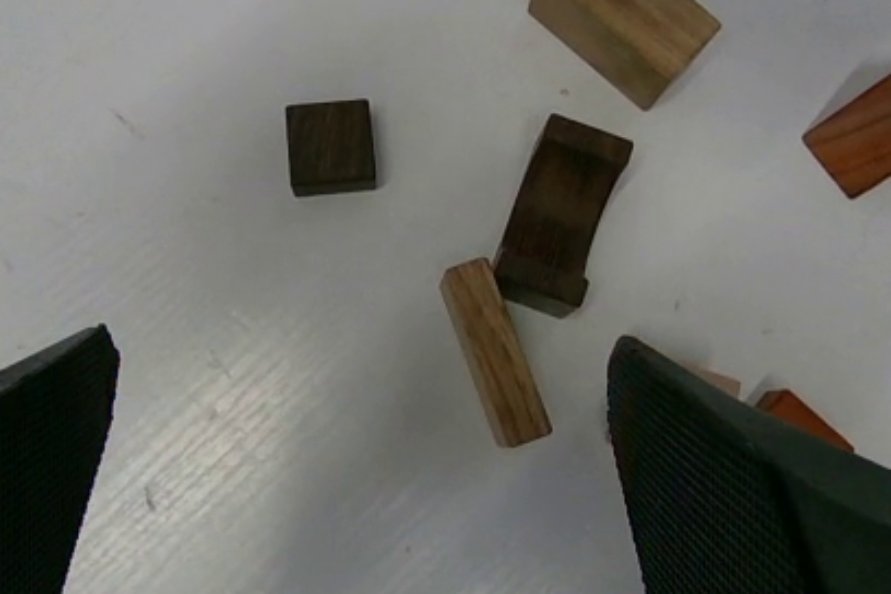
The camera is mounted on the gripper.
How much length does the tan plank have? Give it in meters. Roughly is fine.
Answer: approx. 0.06 meters
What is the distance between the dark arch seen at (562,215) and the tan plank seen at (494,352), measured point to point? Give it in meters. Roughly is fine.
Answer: approx. 0.06 meters
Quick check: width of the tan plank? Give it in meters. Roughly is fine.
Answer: approx. 0.02 meters
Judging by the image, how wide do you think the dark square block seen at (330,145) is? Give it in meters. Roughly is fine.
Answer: approx. 0.03 meters
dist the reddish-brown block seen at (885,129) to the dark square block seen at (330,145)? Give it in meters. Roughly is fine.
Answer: approx. 0.20 meters
